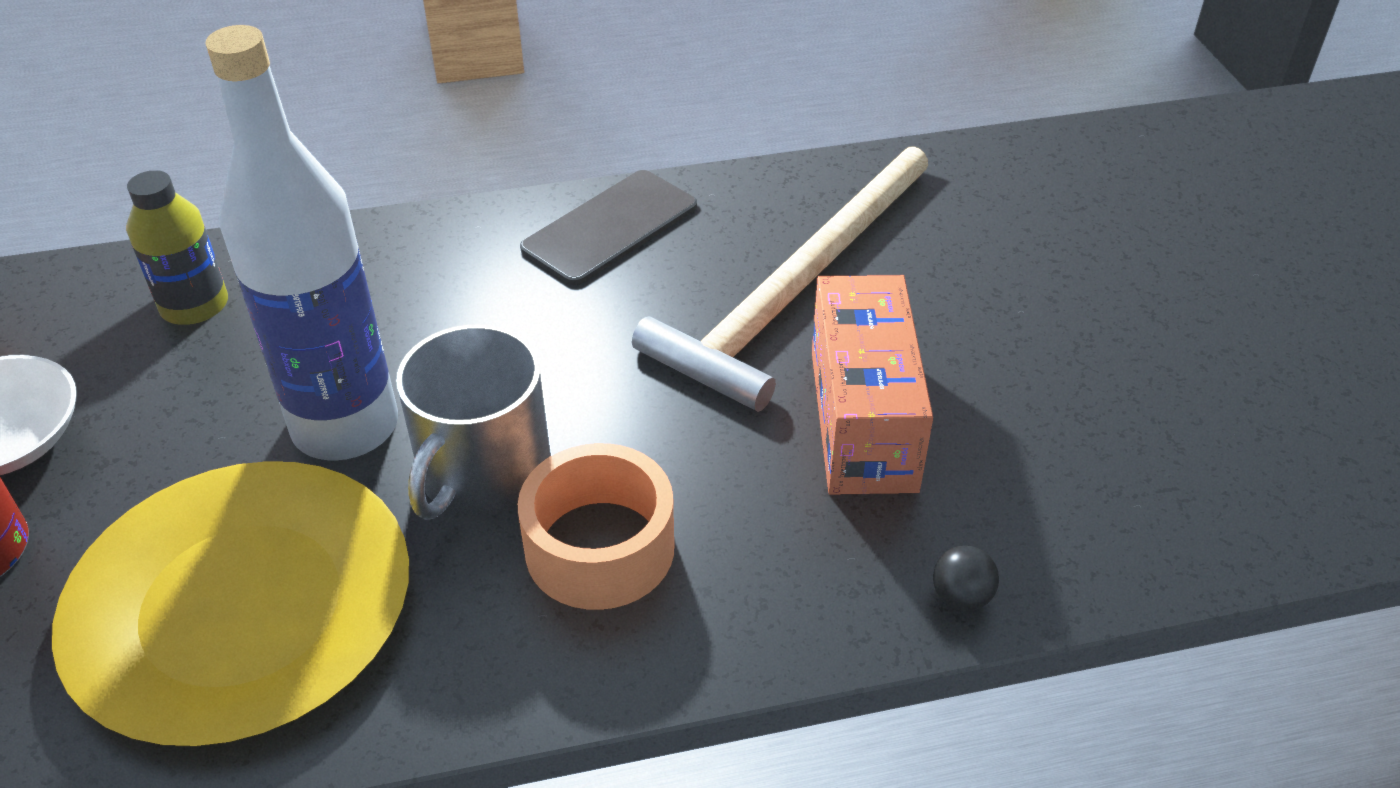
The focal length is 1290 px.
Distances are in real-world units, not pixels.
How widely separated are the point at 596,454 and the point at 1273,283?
567 mm

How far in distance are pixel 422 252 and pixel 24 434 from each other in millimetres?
321

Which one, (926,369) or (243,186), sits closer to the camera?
(243,186)

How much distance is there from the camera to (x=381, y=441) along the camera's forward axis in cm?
89.7

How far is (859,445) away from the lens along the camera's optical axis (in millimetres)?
830

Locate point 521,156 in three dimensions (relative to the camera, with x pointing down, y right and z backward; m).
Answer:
(-0.476, -0.358, -2.585)

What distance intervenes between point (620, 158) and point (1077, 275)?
1.66 meters

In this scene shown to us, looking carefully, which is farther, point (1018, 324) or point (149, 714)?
point (1018, 324)

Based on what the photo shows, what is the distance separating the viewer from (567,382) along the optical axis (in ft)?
3.09

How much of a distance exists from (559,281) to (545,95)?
1818mm

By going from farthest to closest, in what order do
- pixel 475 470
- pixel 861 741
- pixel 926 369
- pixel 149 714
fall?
pixel 861 741 → pixel 926 369 → pixel 475 470 → pixel 149 714

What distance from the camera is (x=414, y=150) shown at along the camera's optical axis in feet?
8.53

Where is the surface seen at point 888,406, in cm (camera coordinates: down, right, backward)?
(0.8, 12.0, -81.9)

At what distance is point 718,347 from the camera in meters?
0.93

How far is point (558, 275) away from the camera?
3.346 ft

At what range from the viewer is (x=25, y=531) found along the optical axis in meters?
0.83

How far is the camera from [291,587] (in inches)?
31.79

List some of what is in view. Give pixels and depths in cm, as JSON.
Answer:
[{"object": "mug", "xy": [475, 448], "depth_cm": 80.7}]
